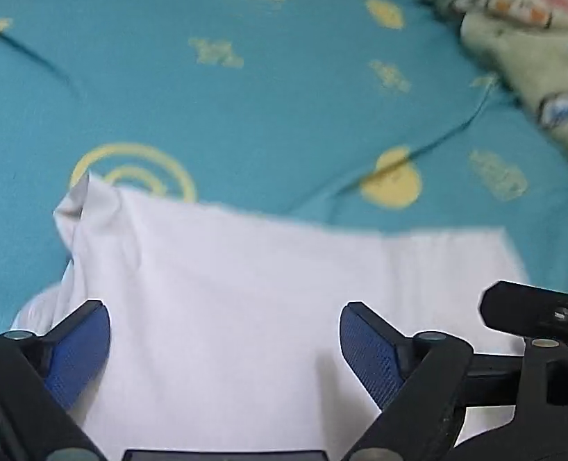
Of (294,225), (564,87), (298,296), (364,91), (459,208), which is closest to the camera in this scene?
(298,296)

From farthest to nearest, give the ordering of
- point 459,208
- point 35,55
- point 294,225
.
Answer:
1. point 459,208
2. point 35,55
3. point 294,225

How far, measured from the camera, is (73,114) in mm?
320

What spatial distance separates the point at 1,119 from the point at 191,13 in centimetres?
25.3

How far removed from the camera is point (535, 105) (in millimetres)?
611

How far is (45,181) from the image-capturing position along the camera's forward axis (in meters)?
0.273

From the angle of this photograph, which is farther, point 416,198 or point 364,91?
point 364,91

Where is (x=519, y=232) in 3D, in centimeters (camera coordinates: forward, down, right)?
(43.7, 0.5, 21.4)

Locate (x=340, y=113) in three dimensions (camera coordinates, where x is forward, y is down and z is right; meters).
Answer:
(0.434, -0.099, 0.049)

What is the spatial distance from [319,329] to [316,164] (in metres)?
0.158

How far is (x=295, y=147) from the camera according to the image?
376 millimetres

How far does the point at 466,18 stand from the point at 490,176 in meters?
0.344

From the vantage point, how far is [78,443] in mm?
64

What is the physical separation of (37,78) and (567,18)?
2.439ft

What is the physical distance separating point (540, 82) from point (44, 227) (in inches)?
24.51

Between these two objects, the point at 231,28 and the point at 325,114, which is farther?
the point at 231,28

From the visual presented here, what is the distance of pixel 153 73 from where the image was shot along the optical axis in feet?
1.258

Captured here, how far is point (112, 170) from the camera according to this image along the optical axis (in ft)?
0.979

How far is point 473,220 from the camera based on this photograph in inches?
15.97

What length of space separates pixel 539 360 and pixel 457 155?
41.9cm

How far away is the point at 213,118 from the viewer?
0.368 metres

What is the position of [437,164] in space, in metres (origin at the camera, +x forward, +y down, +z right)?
(0.442, -0.056, 0.137)

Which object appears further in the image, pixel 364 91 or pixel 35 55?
pixel 364 91
